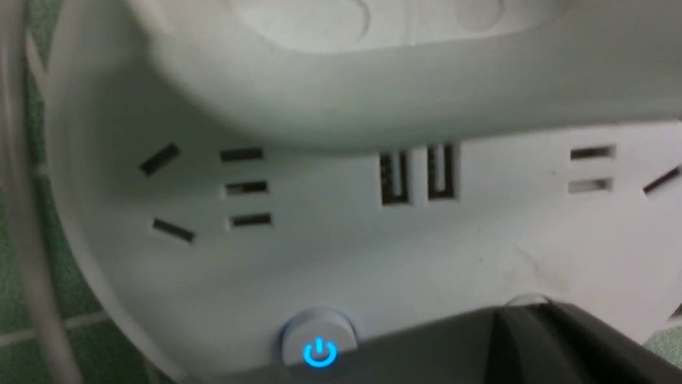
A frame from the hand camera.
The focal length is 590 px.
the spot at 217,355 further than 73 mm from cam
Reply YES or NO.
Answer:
YES
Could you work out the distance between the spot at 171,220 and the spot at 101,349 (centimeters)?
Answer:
6 cm
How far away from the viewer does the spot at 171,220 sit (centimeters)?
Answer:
10 cm
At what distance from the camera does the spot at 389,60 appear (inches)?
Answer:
4 in
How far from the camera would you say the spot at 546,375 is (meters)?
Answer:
0.09 m
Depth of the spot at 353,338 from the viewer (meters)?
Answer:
0.11 m
